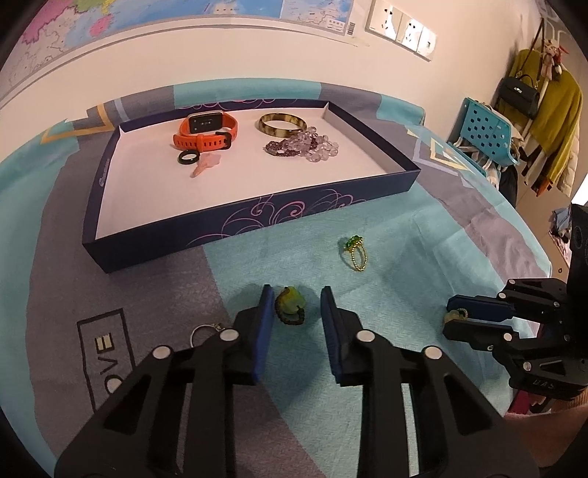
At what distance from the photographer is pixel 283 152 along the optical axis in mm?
228

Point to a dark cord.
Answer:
[290,305]

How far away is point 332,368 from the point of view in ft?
0.238

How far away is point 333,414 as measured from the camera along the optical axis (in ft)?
0.292

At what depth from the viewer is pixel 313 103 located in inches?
11.46

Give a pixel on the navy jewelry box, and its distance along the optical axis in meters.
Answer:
[257, 217], 0.146 meters

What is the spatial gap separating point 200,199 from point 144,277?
75 mm

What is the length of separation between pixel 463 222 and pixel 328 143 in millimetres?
192

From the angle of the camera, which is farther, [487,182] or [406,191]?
[487,182]

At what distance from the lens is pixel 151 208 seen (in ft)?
0.488

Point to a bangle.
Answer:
(282, 124)

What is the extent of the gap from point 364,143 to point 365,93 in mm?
233

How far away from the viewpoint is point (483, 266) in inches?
7.04

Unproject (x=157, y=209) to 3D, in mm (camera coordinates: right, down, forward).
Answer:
(-107, -21, 150)

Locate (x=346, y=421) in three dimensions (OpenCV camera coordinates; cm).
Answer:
(2.6, 9.7, 8.7)

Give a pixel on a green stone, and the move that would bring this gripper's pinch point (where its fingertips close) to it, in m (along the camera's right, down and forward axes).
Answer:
[355,251], offset (0.044, -0.024, 0.030)

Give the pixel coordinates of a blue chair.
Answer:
(484, 132)

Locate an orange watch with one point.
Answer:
[206, 134]

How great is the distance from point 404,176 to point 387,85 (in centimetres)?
38.5

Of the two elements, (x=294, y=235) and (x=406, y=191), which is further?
(x=406, y=191)

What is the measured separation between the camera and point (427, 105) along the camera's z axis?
1.693ft

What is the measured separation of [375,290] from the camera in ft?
0.469

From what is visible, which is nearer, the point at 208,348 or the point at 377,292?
the point at 208,348
